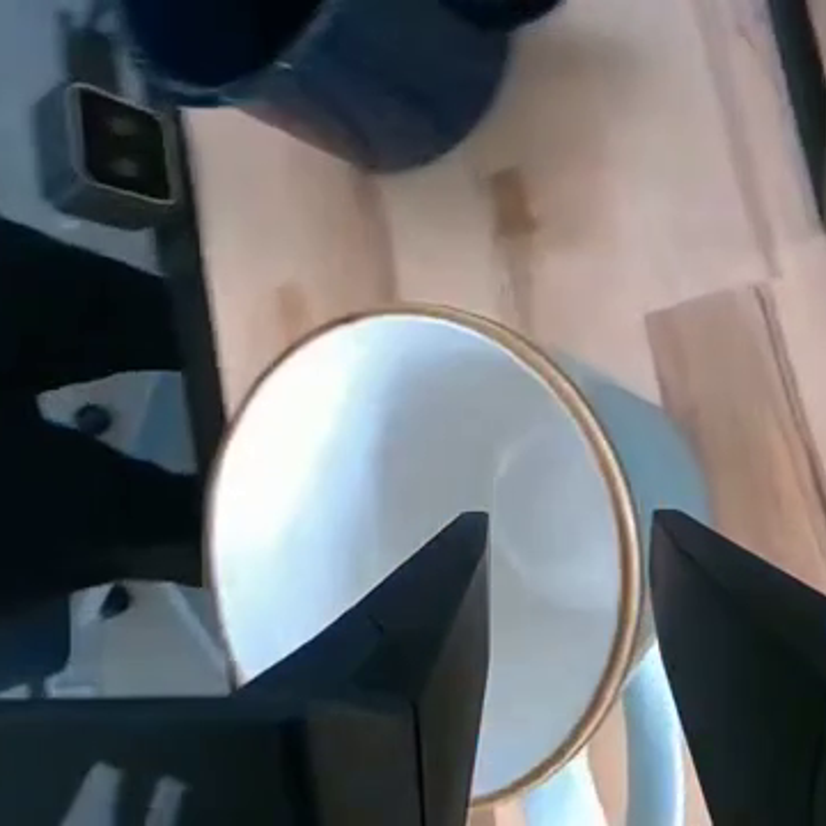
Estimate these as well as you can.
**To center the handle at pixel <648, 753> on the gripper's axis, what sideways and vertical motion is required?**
Right: 1 inch / down: 5 inches

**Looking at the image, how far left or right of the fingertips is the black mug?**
Left: 2 inches

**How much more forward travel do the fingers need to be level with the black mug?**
5 inches

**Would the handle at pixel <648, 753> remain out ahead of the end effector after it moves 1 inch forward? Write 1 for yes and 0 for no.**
1

